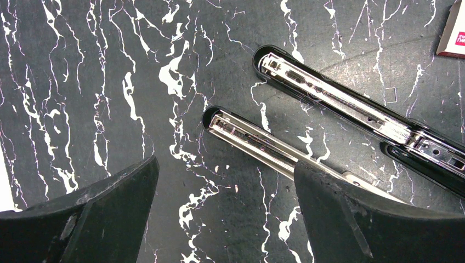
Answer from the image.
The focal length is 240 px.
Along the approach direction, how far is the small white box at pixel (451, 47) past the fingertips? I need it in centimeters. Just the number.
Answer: 8.5
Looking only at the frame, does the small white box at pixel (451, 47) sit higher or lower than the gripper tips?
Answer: higher
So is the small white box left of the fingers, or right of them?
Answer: right
